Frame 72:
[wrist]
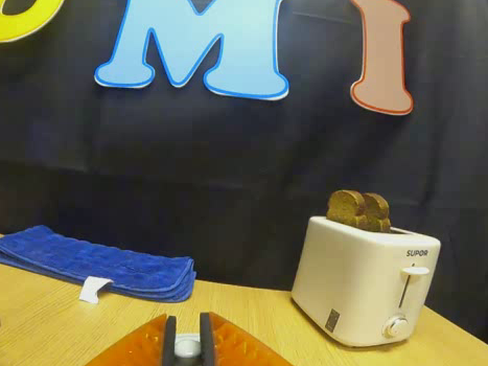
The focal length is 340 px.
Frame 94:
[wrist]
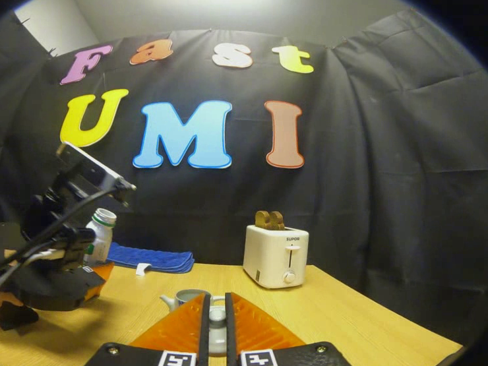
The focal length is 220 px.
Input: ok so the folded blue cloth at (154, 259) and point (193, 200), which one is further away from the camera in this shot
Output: point (193, 200)
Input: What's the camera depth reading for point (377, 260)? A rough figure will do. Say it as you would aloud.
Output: fifty-four centimetres
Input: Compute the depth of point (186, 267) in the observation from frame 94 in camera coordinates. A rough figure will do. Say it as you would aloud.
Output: fifty-seven centimetres
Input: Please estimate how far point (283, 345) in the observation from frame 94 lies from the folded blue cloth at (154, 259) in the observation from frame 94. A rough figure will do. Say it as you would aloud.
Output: sixty-three centimetres
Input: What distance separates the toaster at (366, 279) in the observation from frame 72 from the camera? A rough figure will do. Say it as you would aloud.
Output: thirty-six centimetres
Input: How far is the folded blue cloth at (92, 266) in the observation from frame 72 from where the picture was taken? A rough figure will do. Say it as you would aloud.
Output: forty-seven centimetres
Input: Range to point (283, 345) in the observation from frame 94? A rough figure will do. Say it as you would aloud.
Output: seven centimetres
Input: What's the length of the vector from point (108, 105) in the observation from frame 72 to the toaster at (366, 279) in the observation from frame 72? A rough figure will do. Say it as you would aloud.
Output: fifty-four centimetres
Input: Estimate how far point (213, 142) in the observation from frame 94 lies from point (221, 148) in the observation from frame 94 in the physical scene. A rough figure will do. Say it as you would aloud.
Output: four centimetres
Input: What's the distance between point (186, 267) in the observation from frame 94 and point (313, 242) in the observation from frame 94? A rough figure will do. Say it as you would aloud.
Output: forty-six centimetres
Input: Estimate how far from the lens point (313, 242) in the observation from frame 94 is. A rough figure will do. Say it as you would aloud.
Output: seventy-two centimetres
